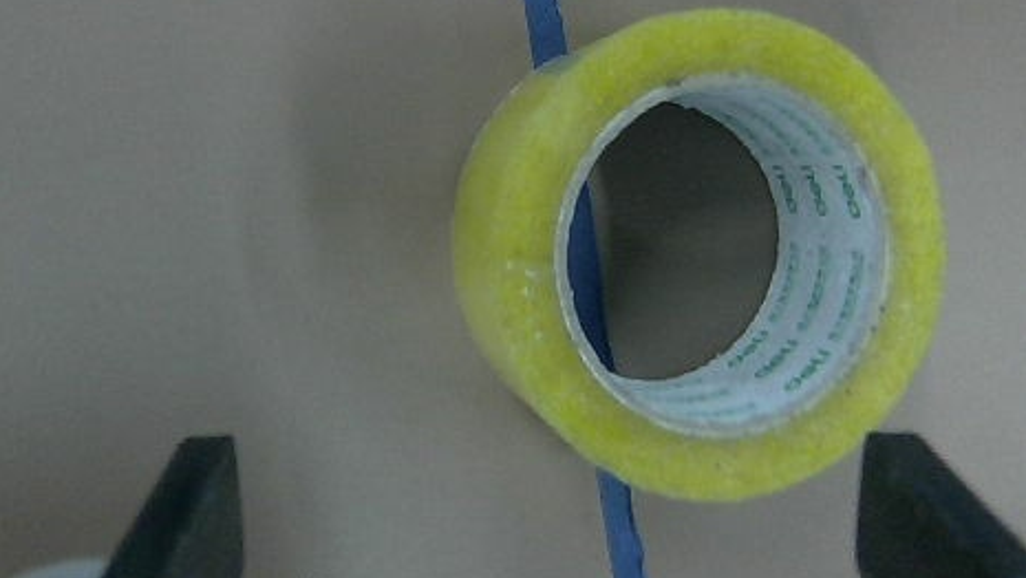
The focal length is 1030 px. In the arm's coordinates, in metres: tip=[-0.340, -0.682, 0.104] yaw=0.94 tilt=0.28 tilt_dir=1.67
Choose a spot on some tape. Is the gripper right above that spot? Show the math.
Tape: pixel (510, 285)
Going straight down, the gripper lands at: (436, 354)
Offset right in the image ~ 0.008 m
Offset up in the image ~ 0.022 m
Image right, in the arm's axes = (cos(yaw), sin(yaw)) = (cos(0.94), sin(0.94)) = (0.590, 0.808)
Image up, in the arm's axes = (-sin(yaw), cos(yaw)) = (-0.808, 0.590)
Move = offset right * image right + offset up * image up = 0.008 * (0.590, 0.808) + 0.022 * (-0.808, 0.590) = (-0.013, 0.019) m
Target = tip + move = (-0.340, -0.682) + (-0.013, 0.019) = (-0.353, -0.663) m
Distance to move = sqrt((-0.013)**2 + 0.019**2) = 0.023 m
Lined up (within 0.02 m)? 0.023 >= 0.02, so no
